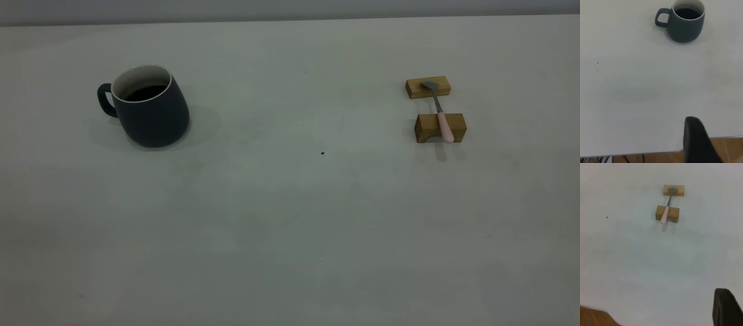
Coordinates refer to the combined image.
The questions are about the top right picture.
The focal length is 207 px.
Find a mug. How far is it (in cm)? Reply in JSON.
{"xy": [685, 22], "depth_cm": 49.6}
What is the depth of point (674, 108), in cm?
49.1
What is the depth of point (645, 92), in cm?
50.9
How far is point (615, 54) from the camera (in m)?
0.558
